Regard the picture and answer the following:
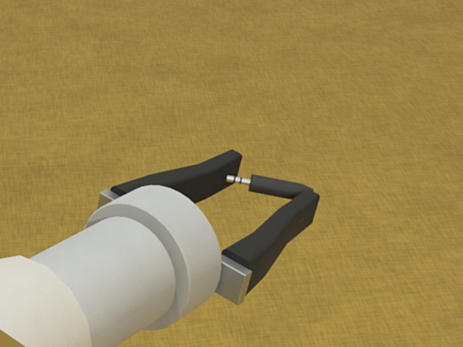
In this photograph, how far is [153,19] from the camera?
4.831ft

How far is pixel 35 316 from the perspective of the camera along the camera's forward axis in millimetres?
457

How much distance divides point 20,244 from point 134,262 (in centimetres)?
49.3

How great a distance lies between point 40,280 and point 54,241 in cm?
52.8

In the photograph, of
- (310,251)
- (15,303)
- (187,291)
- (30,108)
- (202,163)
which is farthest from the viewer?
(30,108)

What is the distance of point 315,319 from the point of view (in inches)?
35.68

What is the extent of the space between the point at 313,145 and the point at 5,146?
30.6cm

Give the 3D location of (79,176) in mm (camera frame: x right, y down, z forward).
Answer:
(-143, 2, 1100)

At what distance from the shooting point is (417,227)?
3.401ft

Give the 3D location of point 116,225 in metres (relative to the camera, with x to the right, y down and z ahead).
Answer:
(-0.052, 0.024, 0.530)

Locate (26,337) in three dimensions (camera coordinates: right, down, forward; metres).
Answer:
(-0.079, 0.064, 0.451)

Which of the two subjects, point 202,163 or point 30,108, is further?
point 30,108

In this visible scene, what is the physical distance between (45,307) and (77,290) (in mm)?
25

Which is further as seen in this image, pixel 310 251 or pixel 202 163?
pixel 310 251

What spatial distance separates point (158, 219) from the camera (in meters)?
0.532

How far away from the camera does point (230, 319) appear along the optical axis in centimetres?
90.2

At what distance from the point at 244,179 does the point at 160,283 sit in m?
0.134

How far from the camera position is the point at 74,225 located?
102.0cm

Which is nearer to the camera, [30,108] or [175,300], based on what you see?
[175,300]

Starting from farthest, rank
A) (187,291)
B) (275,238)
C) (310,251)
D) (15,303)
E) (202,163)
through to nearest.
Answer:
(310,251), (202,163), (275,238), (187,291), (15,303)

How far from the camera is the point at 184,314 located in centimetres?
54.6

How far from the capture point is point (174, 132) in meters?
1.189

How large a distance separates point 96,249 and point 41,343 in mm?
65
